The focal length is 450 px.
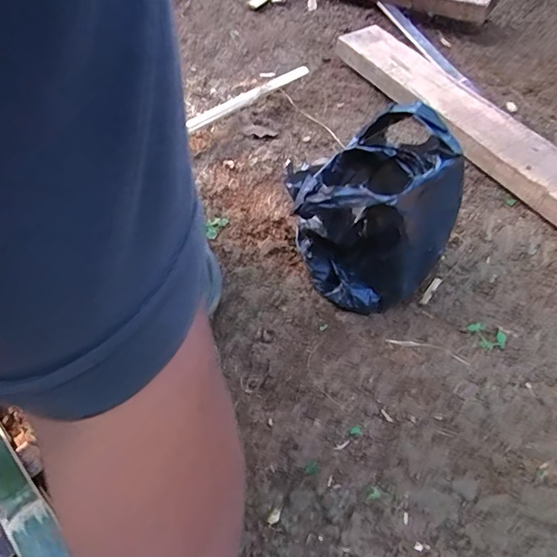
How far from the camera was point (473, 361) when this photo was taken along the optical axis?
1.507ft

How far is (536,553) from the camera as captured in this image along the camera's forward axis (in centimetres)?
35.1

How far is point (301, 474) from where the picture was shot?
392 millimetres

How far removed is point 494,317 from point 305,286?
20.8 cm

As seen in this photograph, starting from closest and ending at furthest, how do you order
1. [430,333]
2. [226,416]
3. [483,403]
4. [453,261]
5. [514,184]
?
1. [226,416]
2. [483,403]
3. [430,333]
4. [453,261]
5. [514,184]

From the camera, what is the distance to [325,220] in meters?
0.483

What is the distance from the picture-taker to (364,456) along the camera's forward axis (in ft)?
1.314

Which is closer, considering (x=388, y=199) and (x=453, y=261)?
(x=388, y=199)

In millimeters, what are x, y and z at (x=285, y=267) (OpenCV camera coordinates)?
(8, -13, 530)

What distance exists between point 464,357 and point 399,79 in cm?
46.1

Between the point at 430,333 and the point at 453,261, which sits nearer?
the point at 430,333

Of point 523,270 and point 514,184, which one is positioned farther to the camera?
point 514,184

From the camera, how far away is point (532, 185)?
566 mm

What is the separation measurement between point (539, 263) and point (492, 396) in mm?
194

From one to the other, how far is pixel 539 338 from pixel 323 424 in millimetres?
250

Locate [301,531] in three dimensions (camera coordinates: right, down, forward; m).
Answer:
(0.019, 0.205, 0.362)

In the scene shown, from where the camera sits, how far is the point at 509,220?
0.575 metres

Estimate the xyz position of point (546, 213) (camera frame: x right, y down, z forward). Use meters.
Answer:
(0.332, -0.081, 0.560)

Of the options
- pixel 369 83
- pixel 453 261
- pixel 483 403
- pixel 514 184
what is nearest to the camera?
pixel 483 403

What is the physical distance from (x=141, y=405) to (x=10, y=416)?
0.959ft

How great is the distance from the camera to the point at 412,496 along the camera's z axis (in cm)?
37.3

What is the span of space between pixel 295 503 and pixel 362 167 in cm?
35.6

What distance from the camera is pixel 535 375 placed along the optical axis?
1.470 ft
